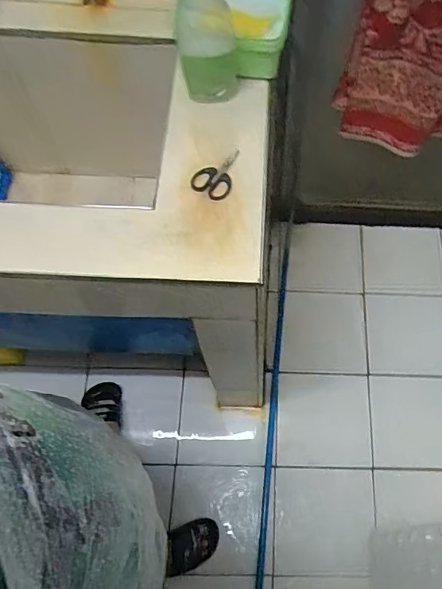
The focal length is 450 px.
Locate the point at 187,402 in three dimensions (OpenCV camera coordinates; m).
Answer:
(-0.107, 0.369, 1.498)

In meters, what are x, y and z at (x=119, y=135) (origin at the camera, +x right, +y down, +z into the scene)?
(-0.242, -0.386, 1.254)

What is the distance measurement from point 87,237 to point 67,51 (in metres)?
0.494

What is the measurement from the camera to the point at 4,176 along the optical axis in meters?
1.393

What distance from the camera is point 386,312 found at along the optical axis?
1.597 metres

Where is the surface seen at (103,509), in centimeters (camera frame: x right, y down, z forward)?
(-9.6, 18.0, 36.9)

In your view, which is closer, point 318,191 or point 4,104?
point 4,104

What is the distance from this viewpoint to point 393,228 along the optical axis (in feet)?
5.753

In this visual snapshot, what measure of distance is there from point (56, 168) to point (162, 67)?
488 mm

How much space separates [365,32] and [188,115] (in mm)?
580

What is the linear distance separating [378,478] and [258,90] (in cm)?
114.7

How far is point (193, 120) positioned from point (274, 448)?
987mm

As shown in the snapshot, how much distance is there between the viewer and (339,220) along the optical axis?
69.62 inches

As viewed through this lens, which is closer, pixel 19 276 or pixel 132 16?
pixel 19 276

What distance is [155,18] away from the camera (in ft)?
3.330

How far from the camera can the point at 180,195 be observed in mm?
808

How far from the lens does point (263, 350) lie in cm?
153.5

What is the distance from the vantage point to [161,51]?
3.274ft

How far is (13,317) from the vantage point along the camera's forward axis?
1120 millimetres

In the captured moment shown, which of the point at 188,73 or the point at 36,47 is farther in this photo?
the point at 36,47

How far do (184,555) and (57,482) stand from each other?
107.4 centimetres

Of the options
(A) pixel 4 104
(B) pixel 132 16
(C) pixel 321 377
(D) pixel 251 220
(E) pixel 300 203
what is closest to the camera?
(D) pixel 251 220

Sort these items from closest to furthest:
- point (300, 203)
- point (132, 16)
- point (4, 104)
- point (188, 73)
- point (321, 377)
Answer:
point (188, 73), point (132, 16), point (4, 104), point (321, 377), point (300, 203)
